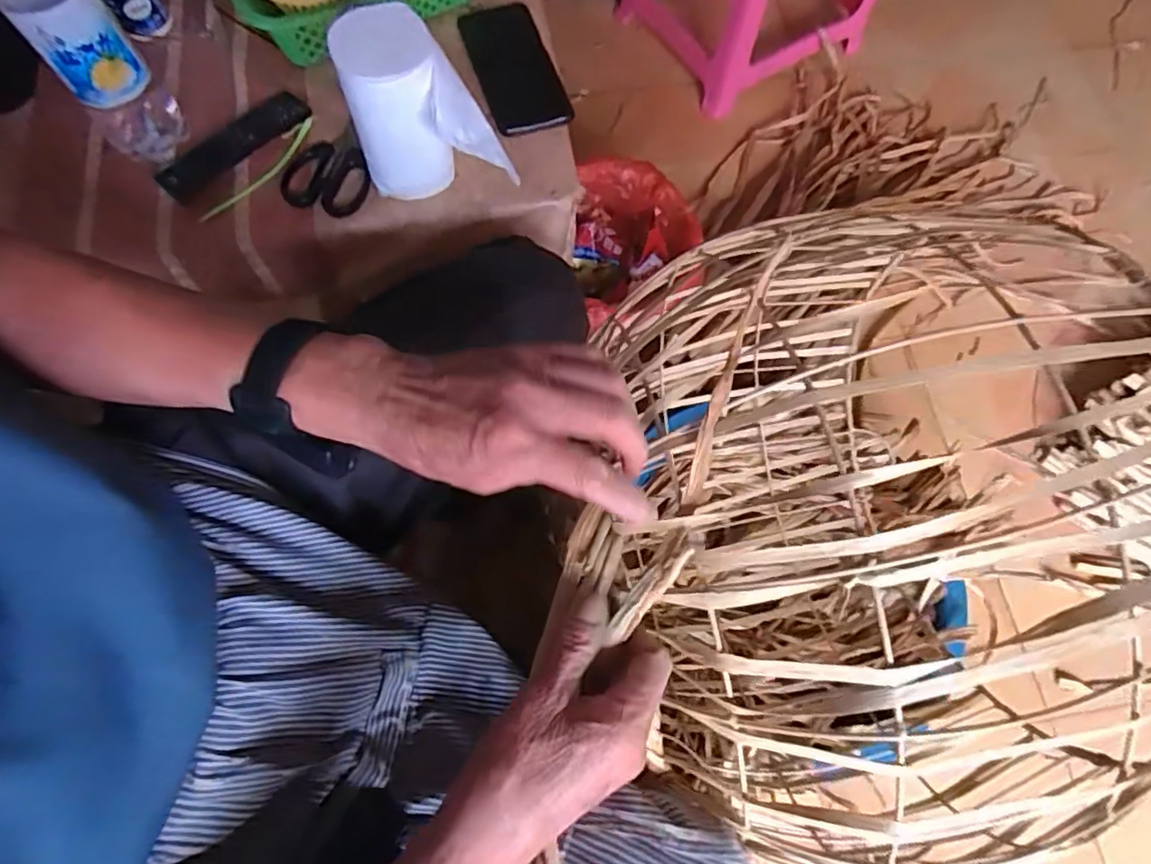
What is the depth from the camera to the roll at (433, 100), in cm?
50.2
